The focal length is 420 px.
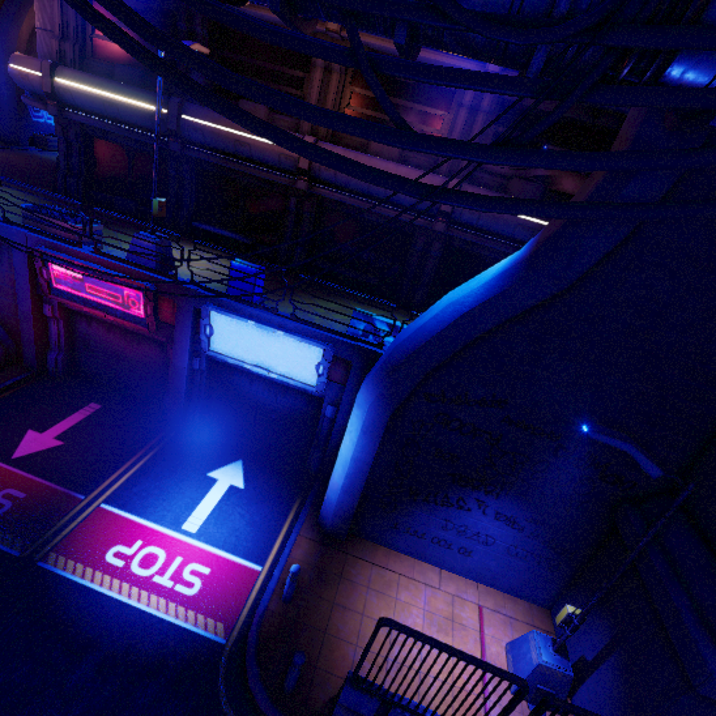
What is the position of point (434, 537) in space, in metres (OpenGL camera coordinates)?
(1.95, -4.62, -10.77)

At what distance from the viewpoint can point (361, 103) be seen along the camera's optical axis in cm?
1450

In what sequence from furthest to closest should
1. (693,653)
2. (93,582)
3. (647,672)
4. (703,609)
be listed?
(93,582) → (647,672) → (703,609) → (693,653)

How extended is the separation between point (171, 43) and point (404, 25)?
253 cm

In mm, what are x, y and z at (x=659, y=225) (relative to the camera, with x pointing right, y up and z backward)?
(5061, 2230, -7188)

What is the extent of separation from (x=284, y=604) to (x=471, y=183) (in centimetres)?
1379

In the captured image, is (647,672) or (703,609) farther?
(647,672)

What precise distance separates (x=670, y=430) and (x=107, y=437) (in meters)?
14.2

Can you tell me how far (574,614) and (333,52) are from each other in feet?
34.0

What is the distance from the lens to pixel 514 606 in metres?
10.7

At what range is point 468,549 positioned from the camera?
35.1 feet

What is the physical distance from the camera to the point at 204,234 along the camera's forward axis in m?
16.6

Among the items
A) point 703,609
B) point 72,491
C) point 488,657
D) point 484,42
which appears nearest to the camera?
point 484,42

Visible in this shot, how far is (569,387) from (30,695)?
36.4 feet

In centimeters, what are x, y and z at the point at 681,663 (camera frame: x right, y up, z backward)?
(520, -492, -684)

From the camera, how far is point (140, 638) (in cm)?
797

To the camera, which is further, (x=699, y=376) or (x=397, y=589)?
(x=397, y=589)

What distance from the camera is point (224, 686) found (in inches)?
302

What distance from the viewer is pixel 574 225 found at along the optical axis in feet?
24.0

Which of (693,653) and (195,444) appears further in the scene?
(195,444)

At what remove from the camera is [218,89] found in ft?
49.9

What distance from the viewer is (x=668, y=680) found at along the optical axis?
6.96 metres

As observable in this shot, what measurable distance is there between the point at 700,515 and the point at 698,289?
13.8ft
